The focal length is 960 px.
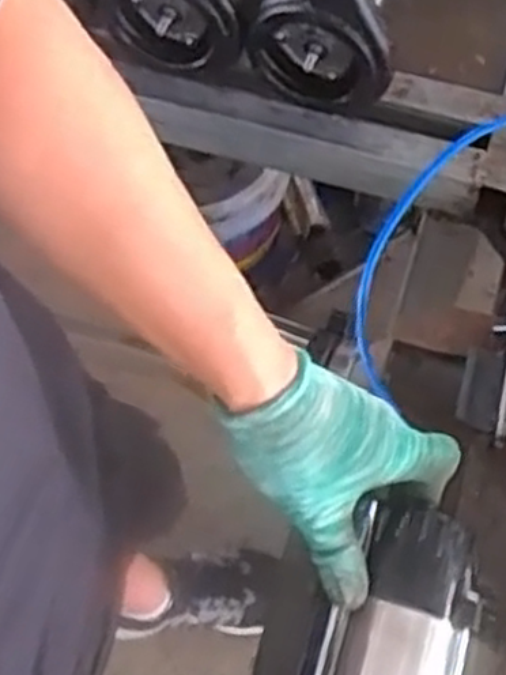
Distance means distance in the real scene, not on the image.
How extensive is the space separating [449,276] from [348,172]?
14.1 centimetres

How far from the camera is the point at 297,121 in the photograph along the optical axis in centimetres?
82.2

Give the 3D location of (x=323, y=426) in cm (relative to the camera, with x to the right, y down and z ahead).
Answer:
(3.8, 4.6, 51.7)

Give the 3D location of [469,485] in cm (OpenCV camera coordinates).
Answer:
(15.2, 10.3, 67.7)

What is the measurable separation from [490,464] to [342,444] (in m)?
0.208

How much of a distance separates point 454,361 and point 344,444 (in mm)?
232

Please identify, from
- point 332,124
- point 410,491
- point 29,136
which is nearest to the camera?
point 29,136

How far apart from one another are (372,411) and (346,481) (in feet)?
0.142

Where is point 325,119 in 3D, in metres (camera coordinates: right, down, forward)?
(0.063, -0.190, 0.823)

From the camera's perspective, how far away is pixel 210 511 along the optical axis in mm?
1479

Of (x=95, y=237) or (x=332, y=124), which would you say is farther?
(x=332, y=124)

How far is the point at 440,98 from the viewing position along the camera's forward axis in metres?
0.821

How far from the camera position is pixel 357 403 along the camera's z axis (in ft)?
1.768

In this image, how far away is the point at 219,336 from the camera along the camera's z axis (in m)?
0.488

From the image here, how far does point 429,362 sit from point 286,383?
0.250 meters

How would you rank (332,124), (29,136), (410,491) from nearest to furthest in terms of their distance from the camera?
(29,136) < (410,491) < (332,124)

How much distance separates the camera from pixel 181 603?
1349mm

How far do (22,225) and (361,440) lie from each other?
209 millimetres

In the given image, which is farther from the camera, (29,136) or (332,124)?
(332,124)

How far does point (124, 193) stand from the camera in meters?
0.458

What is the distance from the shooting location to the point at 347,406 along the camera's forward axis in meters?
0.529

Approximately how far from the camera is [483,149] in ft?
2.632
